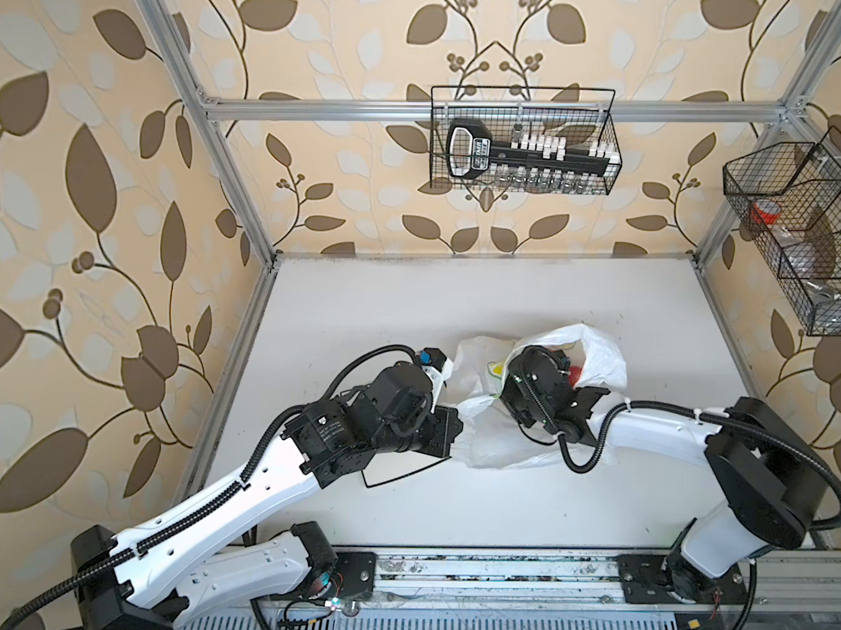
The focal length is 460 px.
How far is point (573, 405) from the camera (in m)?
0.668
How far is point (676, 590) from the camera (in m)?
0.718
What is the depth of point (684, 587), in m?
0.657
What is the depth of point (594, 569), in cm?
76.3
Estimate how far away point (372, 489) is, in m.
0.839
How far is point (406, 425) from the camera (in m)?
0.560
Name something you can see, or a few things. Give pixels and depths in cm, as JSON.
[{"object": "aluminium base rail", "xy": [415, 595], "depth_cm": 73.7}]
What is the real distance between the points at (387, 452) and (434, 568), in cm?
33.6
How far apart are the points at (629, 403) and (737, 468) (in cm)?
14.9
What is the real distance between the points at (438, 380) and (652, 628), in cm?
52.0
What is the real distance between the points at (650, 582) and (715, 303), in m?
0.731
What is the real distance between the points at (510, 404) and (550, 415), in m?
0.135
